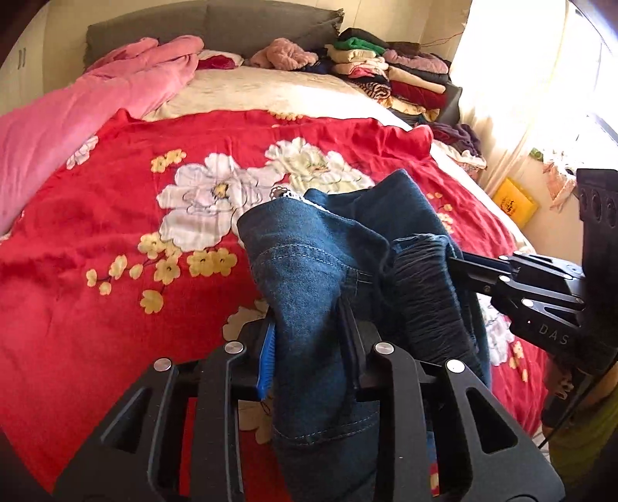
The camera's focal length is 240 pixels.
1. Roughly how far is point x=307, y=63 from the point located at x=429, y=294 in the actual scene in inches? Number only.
64.4
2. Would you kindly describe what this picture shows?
Black robotic grippers are holding up a blue denim garment over a bed covered with bedding, with a pile of folded clothes in the background.
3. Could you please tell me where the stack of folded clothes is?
The stack of folded clothes is on the far right corner of the bed, next to the grey headboard.
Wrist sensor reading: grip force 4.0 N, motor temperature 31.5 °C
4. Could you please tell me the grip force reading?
4.0 N
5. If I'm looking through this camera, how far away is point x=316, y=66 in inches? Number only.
49.5
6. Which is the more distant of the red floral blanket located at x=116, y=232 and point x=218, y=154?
point x=218, y=154
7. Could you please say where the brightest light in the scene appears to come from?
The brightest light comes from the curtained window area on the right.
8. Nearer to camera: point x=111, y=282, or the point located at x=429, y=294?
point located at x=429, y=294
